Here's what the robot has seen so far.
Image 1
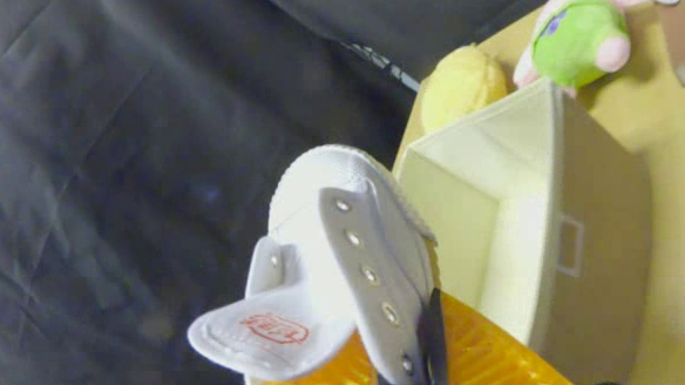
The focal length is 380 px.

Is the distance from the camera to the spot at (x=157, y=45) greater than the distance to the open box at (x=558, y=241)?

yes

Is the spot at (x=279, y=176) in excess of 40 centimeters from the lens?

yes

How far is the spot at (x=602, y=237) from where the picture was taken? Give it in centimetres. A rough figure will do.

22 centimeters

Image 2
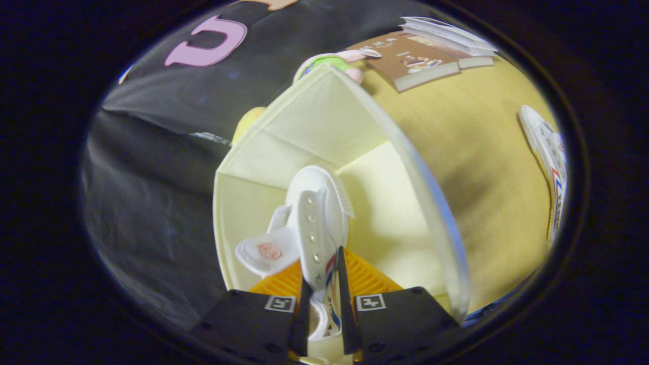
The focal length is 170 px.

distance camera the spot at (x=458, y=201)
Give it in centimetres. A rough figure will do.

17 centimeters

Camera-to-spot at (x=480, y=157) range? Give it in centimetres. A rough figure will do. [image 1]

37 centimeters

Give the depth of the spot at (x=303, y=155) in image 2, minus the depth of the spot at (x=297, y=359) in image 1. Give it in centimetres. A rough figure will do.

10 centimeters

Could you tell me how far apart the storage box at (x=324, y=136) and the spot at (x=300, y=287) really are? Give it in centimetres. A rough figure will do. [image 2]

17 centimeters

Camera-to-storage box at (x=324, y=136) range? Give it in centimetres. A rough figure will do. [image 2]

18 centimeters

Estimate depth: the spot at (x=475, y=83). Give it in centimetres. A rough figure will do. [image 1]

53 centimeters

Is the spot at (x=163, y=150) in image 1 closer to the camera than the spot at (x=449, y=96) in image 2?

no

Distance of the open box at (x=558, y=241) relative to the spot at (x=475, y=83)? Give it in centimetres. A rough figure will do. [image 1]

41 centimeters

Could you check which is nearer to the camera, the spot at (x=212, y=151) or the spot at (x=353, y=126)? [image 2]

the spot at (x=353, y=126)

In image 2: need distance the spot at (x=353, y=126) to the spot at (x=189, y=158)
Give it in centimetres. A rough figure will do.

81 centimeters

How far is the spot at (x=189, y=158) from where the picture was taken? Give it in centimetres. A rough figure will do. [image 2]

58 centimeters

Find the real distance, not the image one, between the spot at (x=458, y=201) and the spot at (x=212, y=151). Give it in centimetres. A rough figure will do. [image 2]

99 centimeters

